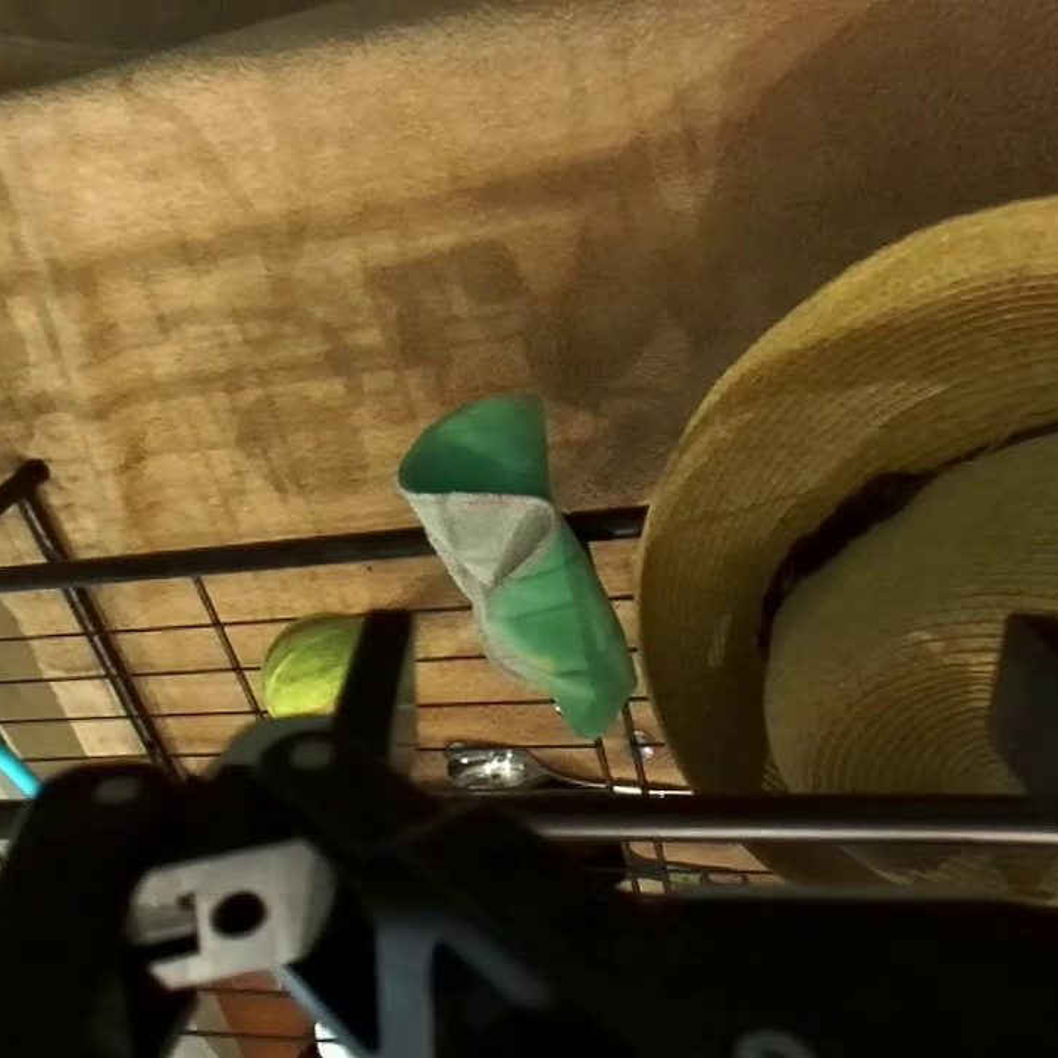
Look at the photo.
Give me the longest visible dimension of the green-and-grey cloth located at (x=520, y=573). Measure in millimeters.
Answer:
156 mm, roughly.
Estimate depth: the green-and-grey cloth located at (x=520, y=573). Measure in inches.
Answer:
I'd say 18 in.
